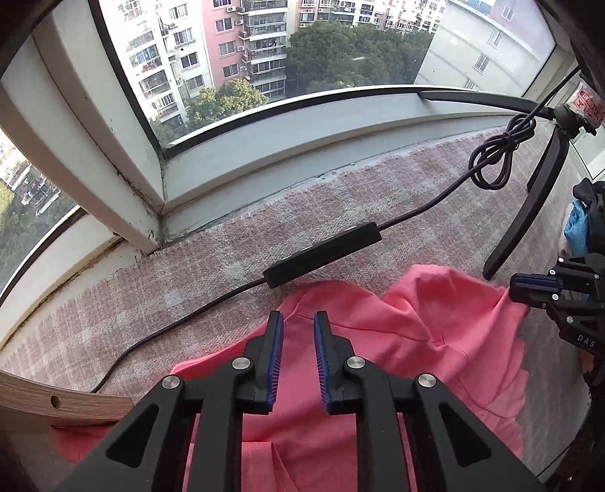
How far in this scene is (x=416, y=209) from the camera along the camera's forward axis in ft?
0.545

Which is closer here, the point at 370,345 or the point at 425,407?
the point at 425,407

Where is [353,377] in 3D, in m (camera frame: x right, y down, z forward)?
(0.018, 0.041, 0.069)

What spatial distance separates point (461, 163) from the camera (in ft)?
0.617

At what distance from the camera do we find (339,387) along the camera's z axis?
0.219ft

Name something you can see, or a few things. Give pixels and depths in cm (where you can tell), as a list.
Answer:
- pinkish woven mat (188, 272)
- pink garment (408, 340): 12.1 cm
- inline box (321, 254): 13.6 cm

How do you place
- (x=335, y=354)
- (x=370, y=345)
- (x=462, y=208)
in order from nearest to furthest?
(x=335, y=354), (x=370, y=345), (x=462, y=208)

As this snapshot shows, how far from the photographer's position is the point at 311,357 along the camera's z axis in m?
0.127

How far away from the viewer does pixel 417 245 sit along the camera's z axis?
0.157 m

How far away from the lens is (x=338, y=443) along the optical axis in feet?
0.334

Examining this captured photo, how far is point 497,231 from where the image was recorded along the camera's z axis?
0.167 m

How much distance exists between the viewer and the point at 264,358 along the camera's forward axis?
0.264 ft

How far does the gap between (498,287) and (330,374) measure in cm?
18.2

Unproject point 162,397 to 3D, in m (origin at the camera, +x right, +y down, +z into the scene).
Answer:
(-0.043, 0.045, 0.054)

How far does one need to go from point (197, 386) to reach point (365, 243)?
0.384ft

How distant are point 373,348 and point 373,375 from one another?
0.059m

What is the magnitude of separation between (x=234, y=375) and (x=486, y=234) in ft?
0.746

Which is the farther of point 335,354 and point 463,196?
point 463,196
